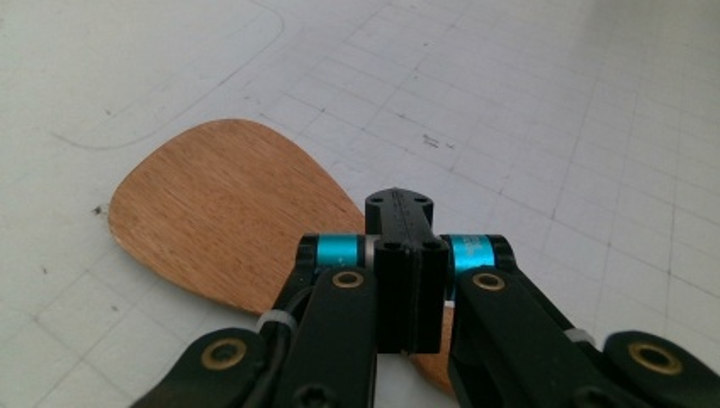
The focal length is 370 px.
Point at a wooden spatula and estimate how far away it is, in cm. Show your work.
Location: (218, 203)
Edge pixels: (158, 273), (304, 154)
Apparent size = √((304 - 158)² + (273 - 154)²) = 188 px
Real size ≈ 7.2 cm
Depth = focal length · real size / apparent size = 370 · 7.2 / 188 = 14.2 cm
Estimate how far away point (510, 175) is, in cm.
17.2
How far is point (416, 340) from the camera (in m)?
0.072
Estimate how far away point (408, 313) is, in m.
0.070
